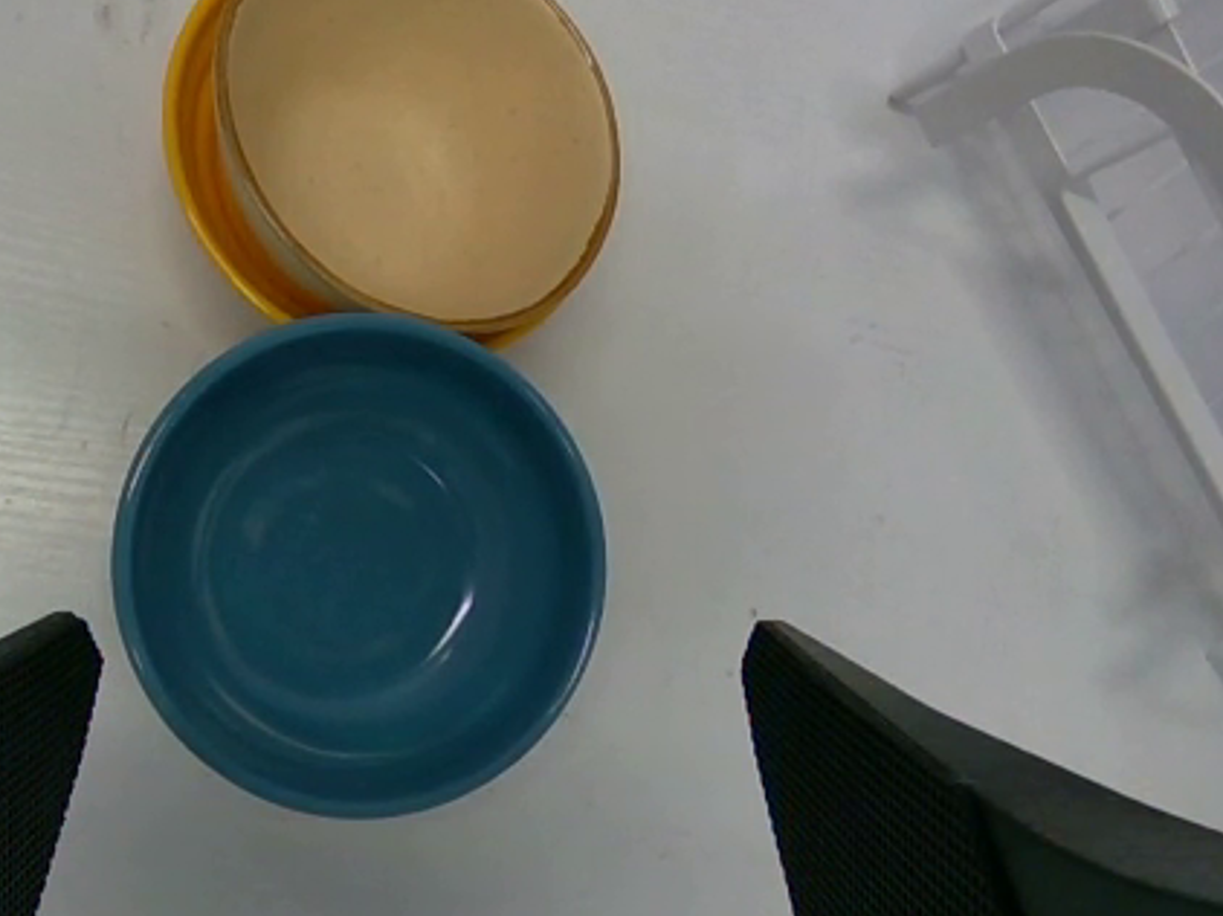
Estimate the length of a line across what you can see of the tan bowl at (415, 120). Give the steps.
Physical span ≈ 11.1 cm
Edge pixels: (212, 80), (619, 158)
Apparent span = √((619 - 212)² + (158 - 80)²) = 414 px
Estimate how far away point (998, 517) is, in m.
0.430
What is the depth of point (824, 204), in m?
0.416
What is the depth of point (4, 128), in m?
0.325
